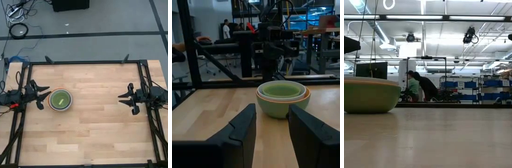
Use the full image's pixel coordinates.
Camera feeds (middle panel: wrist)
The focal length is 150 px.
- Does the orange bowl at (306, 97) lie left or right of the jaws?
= right
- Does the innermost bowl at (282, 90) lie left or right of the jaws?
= right
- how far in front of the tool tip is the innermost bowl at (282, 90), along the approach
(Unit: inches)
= 16
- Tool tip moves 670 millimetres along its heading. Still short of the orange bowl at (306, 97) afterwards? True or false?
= false
